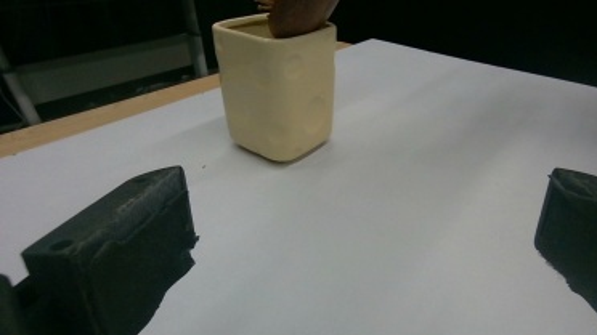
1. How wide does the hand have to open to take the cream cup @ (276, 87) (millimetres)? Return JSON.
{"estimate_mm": 97}
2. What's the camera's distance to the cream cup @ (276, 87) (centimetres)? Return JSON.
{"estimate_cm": 26.9}
